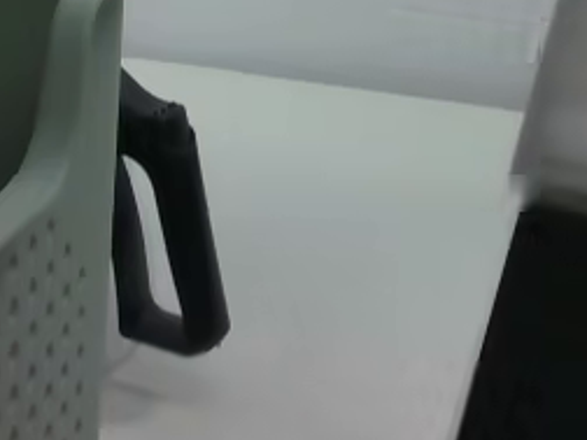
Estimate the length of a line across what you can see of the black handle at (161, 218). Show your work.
Actual size ≈ 9.5 cm
Edge pixels: (147, 94), (178, 353)
Apparent size = √((178 - 147)² + (353 - 94)²) = 261 px
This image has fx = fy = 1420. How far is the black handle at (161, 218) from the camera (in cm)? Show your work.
Distance from the camera = focal length × actual size / apparent size = 1420 × 9.5 / 261 = 51.7 cm
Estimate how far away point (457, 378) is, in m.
0.543
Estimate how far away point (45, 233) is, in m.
0.309
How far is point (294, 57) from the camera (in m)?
0.910
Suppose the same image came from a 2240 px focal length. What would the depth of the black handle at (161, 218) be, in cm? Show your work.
Distance from the camera = focal length × actual size / apparent size = 2240 × 9.5 / 261 = 81.5 cm
